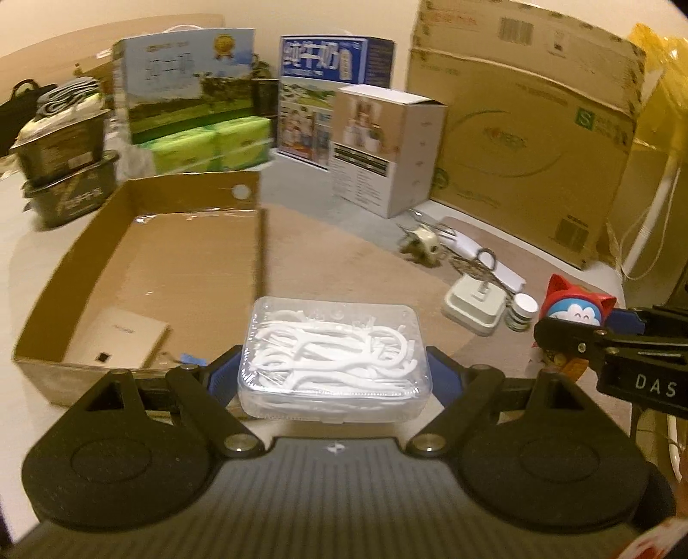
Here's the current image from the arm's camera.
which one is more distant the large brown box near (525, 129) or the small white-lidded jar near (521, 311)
the large brown box
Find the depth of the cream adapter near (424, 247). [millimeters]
387 millimeters
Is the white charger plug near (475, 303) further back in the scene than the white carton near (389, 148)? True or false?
false
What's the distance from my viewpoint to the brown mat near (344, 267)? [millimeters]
383 millimeters
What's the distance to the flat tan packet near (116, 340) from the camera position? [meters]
0.245 meters
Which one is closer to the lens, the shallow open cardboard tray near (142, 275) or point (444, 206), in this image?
the shallow open cardboard tray near (142, 275)
